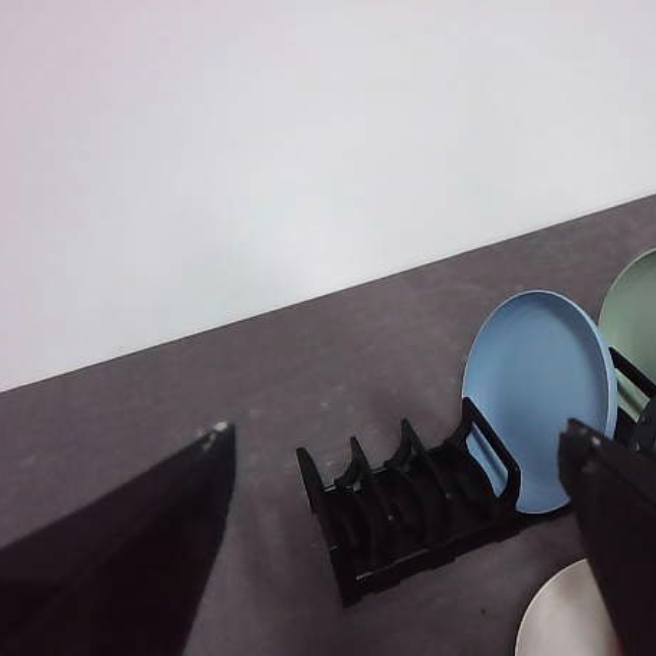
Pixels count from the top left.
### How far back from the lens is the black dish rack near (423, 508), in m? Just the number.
0.602

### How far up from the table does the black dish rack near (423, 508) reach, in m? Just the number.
0.070

